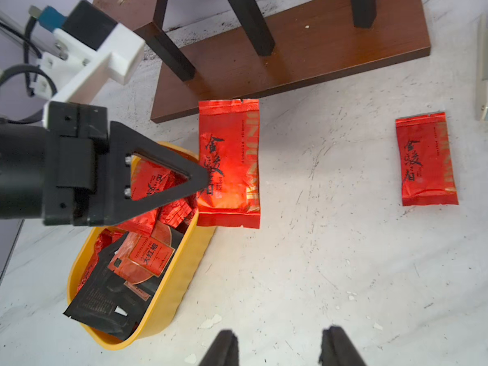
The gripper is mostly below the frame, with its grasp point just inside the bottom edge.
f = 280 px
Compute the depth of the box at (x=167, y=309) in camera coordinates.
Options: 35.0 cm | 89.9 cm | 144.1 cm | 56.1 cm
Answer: 35.0 cm
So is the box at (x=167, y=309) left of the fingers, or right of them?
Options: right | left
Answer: left
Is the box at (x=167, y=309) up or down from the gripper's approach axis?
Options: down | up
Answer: down
